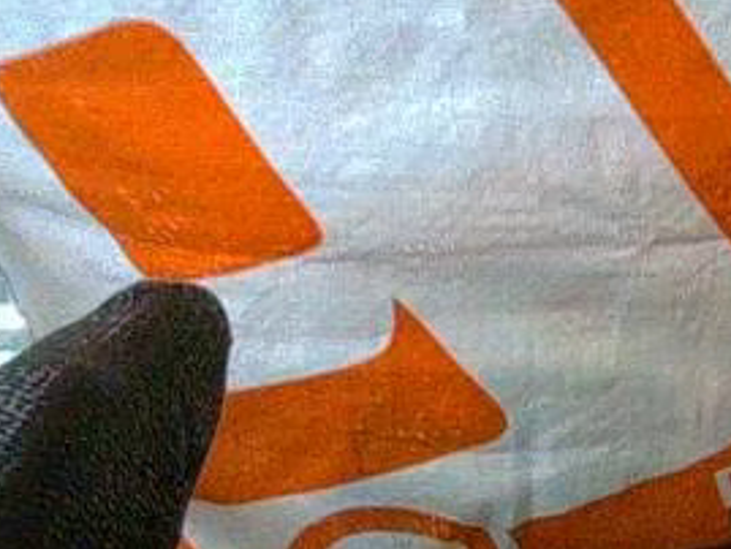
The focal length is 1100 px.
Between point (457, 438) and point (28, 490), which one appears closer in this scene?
point (28, 490)

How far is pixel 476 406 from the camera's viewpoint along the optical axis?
24.6cm

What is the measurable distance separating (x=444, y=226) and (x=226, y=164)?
44mm

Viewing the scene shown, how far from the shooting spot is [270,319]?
237 millimetres

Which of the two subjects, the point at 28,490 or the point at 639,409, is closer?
the point at 28,490

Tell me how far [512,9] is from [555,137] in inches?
1.06

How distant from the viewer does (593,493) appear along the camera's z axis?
26.3 centimetres

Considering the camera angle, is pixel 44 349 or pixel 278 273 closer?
pixel 44 349

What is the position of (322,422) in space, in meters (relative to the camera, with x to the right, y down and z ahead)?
(-0.009, 0.033, 0.253)

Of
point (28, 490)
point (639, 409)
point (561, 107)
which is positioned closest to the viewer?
point (28, 490)

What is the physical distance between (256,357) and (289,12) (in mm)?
80

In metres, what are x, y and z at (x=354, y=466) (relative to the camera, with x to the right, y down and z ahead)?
(-0.002, 0.044, 0.259)

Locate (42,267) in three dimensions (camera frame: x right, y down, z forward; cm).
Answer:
(-7.1, -0.2, 25.4)

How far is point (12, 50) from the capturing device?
8.72 inches

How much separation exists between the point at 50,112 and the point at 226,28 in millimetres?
45

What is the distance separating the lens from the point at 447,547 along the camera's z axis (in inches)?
10.81

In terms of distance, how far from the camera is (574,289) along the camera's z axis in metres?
0.227

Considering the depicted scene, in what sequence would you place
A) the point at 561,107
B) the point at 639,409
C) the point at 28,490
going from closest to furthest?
the point at 28,490
the point at 561,107
the point at 639,409

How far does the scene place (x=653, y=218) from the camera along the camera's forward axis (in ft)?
0.706

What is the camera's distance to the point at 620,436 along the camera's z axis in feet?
0.826

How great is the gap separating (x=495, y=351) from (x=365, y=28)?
0.078 metres

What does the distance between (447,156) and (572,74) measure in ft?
0.095

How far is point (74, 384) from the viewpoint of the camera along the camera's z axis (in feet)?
0.254
